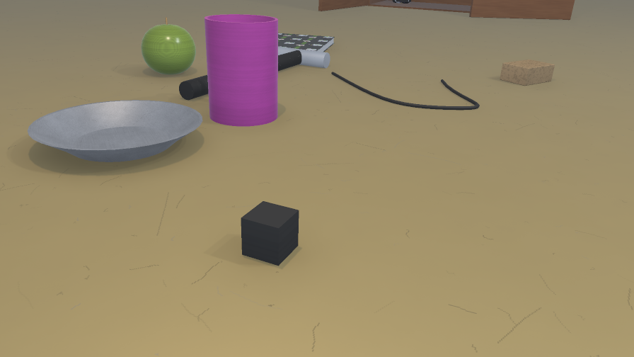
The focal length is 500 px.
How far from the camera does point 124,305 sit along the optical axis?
0.890 feet

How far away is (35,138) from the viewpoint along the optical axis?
1.429ft

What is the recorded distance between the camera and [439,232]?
0.36 metres

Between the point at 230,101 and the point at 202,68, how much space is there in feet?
1.04

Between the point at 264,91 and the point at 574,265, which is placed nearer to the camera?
the point at 574,265

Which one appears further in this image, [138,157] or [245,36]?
[245,36]

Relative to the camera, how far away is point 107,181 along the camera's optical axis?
41.5 cm

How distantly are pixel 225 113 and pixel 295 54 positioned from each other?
0.34m

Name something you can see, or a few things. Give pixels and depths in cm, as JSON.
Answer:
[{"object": "block", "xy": [269, 232], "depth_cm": 30.5}, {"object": "box", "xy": [526, 72], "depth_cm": 79.5}, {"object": "plate", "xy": [116, 129], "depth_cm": 52.5}, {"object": "mug", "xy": [242, 69], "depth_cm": 53.5}]

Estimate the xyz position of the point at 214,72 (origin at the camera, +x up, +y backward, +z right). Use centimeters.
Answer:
(11.7, -54.7, -11.4)

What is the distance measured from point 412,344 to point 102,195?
26.9 cm

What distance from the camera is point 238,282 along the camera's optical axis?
0.966 feet

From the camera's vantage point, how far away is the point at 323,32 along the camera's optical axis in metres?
1.30

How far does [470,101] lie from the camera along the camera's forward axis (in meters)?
0.69

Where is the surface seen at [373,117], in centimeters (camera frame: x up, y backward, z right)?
(7.5, -61.0, 7.0)

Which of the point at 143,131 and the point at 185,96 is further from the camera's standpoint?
the point at 185,96

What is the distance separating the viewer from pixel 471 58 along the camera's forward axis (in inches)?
40.10

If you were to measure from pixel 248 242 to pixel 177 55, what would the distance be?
513mm
